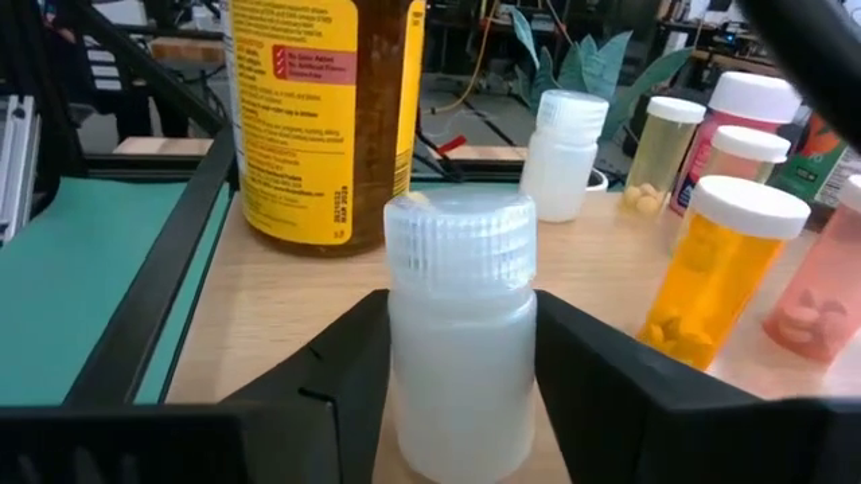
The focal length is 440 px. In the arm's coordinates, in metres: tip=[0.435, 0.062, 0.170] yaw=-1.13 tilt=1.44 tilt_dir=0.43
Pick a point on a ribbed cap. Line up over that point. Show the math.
Ribbed cap: pixel (462, 245)
Going straight down, the gripper lands at: (469, 314)
Gap right in the picture ~ -0.006 m
Gap up in the picture ~ -0.016 m, ignoring height (the point only appears above the landing spot because of the viewpoint)
Picture right, in the arm's axes = (cos(yaw), sin(yaw)) = (cos(-1.13), sin(-1.13)) = (0.427, -0.904)
Picture up, in the arm's axes = (-sin(yaw), cos(yaw)) = (0.904, 0.427)
Move = gap right * picture right + gap up * picture up = -0.006 * (0.427, -0.904) + (-0.016) * (0.904, 0.427) = (-0.017, -0.001) m
Target = tip + move = (0.435, 0.062) + (-0.017, -0.001) = (0.418, 0.061) m
Length of the move = sqrt((-0.017)**2 + (-0.001)**2) = 0.017 m
Lined up before moving (within 0.02 m)? 0.017 < 0.02, so yes
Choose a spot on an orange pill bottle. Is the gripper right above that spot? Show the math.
Orange pill bottle: pixel (720, 270)
Going straight down, the gripper lands at: (469, 314)
Gap right in the picture ~ 0.070 m
Gap up in the picture ~ 0.015 m
Picture right, in the arm's axes = (cos(yaw), sin(yaw)) = (cos(-1.13), sin(-1.13)) = (0.427, -0.904)
Picture up, in the arm's axes = (-sin(yaw), cos(yaw)) = (0.904, 0.427)
Move = gap right * picture right + gap up * picture up = 0.070 * (0.427, -0.904) + 0.015 * (0.904, 0.427) = (0.043, -0.057) m
Target = tip + move = (0.435, 0.062) + (0.043, -0.057) = (0.478, 0.005) m
Length of the move = sqrt(0.043**2 + (-0.057)**2) = 0.071 m
Lined up (within 0.02 m)? 0.071 >= 0.02, so no
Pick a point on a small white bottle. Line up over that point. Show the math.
Small white bottle: pixel (460, 309)
Going straight down, the gripper lands at: (469, 314)
Gap right in the picture ~ -0.006 m
Gap up in the picture ~ -0.019 m
Picture right, in the arm's axes = (cos(yaw), sin(yaw)) = (cos(-1.13), sin(-1.13)) = (0.427, -0.904)
Picture up, in the arm's axes = (-sin(yaw), cos(yaw)) = (0.904, 0.427)
Move = gap right * picture right + gap up * picture up = -0.006 * (0.427, -0.904) + (-0.019) * (0.904, 0.427) = (-0.020, -0.003) m
Target = tip + move = (0.435, 0.062) + (-0.020, -0.003) = (0.415, 0.059) m
Length of the move = sqrt((-0.020)**2 + (-0.003)**2) = 0.02022 m
Lined up before moving (within 0.02 m)? 0.02022 >= 0.02, so no
